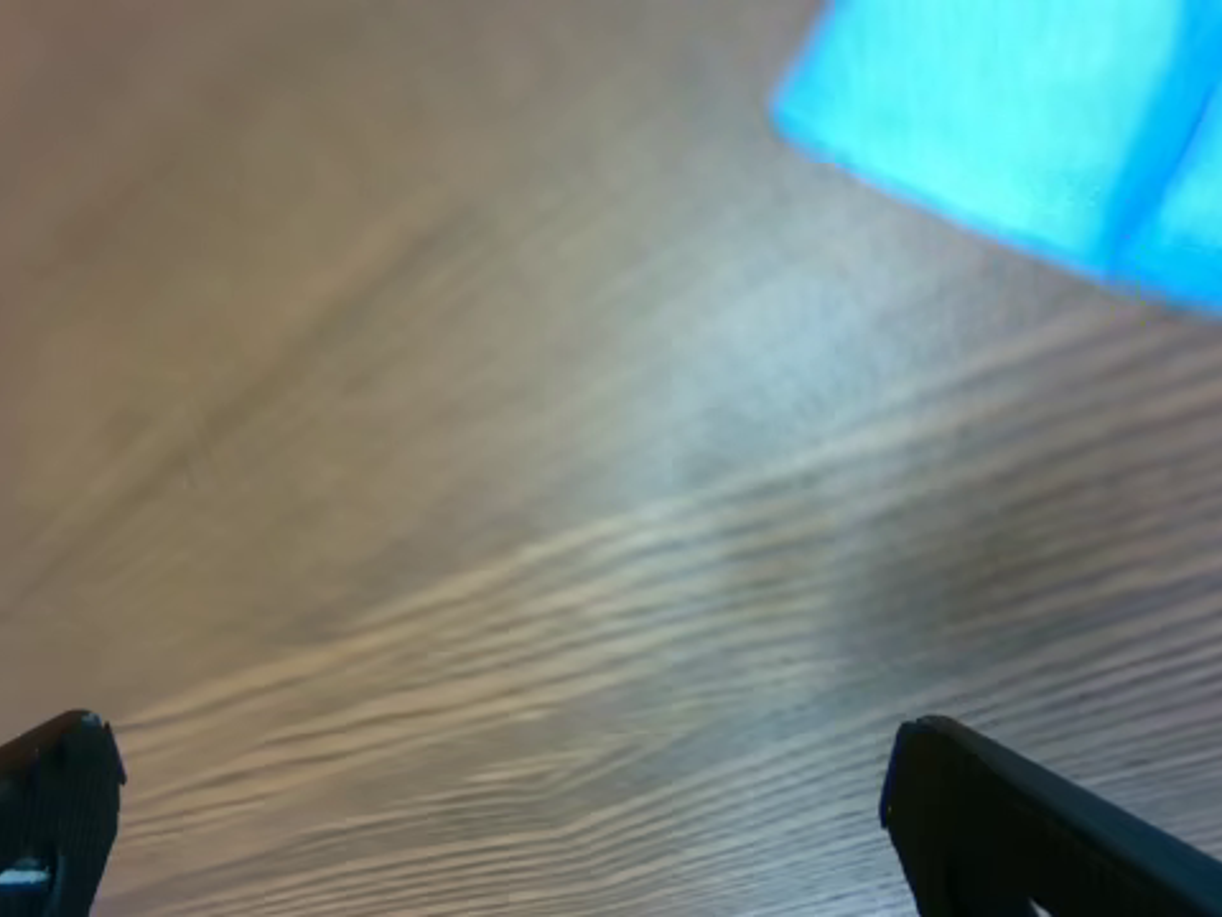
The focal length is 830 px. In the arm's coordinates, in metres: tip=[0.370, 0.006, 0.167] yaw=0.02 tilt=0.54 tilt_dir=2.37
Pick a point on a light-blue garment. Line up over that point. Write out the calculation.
Light-blue garment: pixel (1101, 126)
Going straight down, the gripper lands at: (726, 541)
Offset right in the image ≈ 0.093 m
Offset up in the image ≈ 0.114 m
Image right, in the arm's axes = (cos(yaw), sin(yaw)) = (cos(0.02), sin(0.02)) = (1.000, 0.020)
Image up, in the arm's axes = (-sin(yaw), cos(yaw)) = (-0.020, 1.000)
Move = offset right * image right + offset up * image up = 0.093 * (1.000, 0.020) + 0.114 * (-0.020, 1.000) = (0.091, 0.116) m
Target = tip + move = (0.370, 0.006) + (0.091, 0.116) = (0.461, 0.122) m
Distance to move = sqrt(0.091^2 + 0.116^2) = 0.147 m
Lined up before moving (within 0.02 m)? 0.147 >= 0.02, so no
